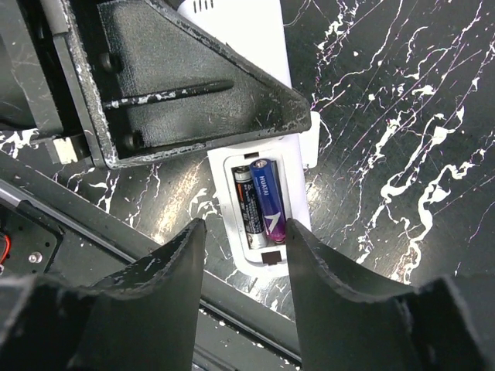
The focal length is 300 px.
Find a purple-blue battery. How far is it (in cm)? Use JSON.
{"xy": [261, 170], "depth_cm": 13.6}
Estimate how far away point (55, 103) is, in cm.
10.8
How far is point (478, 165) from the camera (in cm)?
30.9
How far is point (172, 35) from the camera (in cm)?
11.4
